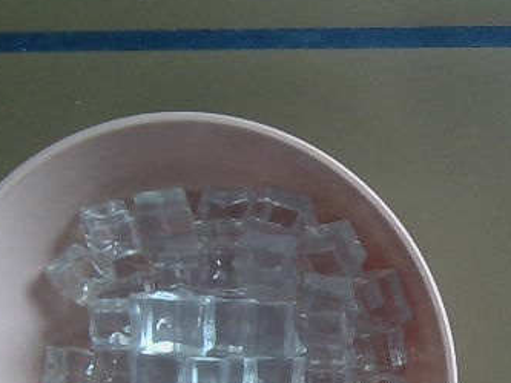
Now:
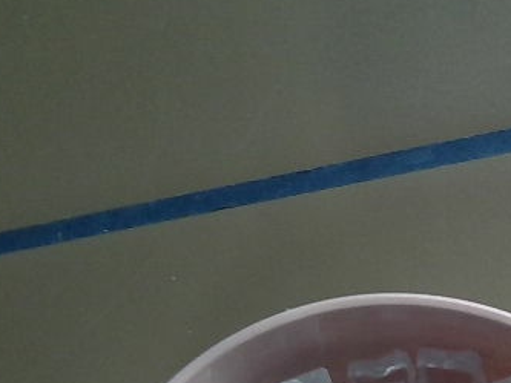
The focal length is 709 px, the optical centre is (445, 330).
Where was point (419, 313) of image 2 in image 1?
[249, 139]
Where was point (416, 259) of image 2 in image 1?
[290, 124]
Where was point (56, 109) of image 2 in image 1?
out of view
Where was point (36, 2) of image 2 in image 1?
out of view
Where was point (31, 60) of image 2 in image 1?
out of view
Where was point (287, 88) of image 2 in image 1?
out of view
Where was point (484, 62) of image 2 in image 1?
out of view
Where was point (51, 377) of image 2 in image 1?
out of view
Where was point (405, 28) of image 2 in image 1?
out of view
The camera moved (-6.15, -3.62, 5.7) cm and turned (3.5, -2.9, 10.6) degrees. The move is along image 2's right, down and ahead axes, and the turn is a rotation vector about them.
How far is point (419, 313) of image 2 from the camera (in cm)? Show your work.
Same point in image 1: (249, 139)
Lens distortion: small
With the camera's turn undone = (249, 139) rotated by (-3.5, 2.9, -10.6) degrees = (262, 222)
Disparity in x = 262 - 419 = -157 px
Pixels from centre = 262 - 445 = -183 px
Depth = (focal length · move right - pixels from centre · move ahead) / disparity = (709 · (-6.15) - (-183) · 5.7) / (-157) = (-4360.35 - (-1043.1)) / (-157) = -3317.25 / (-157) = 21.1 cm
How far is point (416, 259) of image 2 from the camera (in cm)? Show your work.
Same point in image 1: (290, 124)
Lens distortion: small
With the camera's turn undone = (290, 124) rotated by (-3.5, 2.9, -10.6) degrees = (299, 200)
Disparity in x = 299 - 416 = -117 px
Pixels from centre = 299 - 445 = -146 px
Depth = (focal length · move right - pixels from centre · move ahead) / disparity = (709 · (-6.15) - (-146) · 5.7) / (-117) = (-4360.35 - (-832.2)) / (-117) = -3528.15 / (-117) = 30.2 cm
